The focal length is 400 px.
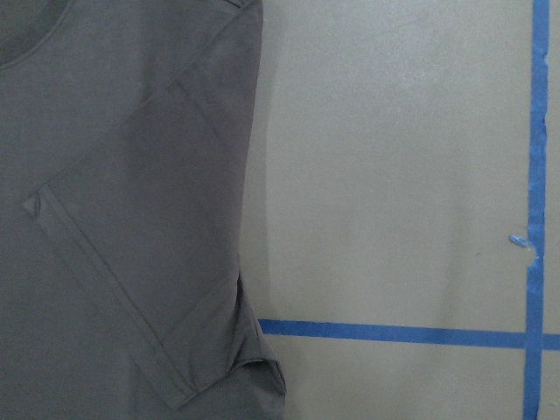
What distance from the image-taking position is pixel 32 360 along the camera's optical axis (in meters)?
0.277

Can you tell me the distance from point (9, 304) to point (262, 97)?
22.6 centimetres

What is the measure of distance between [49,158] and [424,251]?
26.0 cm

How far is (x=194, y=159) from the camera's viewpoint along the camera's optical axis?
0.269 meters

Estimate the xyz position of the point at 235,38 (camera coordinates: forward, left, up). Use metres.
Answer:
(0.267, 0.030, 0.113)

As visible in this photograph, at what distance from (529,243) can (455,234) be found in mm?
44

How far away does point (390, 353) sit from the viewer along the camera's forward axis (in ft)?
0.839

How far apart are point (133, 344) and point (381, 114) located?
22.1 cm

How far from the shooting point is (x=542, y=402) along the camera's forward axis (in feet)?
0.805

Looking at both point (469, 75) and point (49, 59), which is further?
point (49, 59)

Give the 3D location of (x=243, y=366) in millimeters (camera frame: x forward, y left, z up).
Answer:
(260, 24, -101)

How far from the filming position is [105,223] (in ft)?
0.895

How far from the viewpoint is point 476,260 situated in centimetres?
25.2

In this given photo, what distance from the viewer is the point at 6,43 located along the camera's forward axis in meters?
0.286

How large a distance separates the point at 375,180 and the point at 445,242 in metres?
0.058

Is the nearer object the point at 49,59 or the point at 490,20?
the point at 490,20

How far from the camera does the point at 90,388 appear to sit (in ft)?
0.889

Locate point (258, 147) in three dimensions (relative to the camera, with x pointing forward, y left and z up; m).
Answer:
(0.268, 0.015, 0.041)

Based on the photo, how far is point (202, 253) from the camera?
264 mm

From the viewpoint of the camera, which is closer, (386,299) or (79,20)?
(386,299)

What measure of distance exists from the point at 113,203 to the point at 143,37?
115 mm
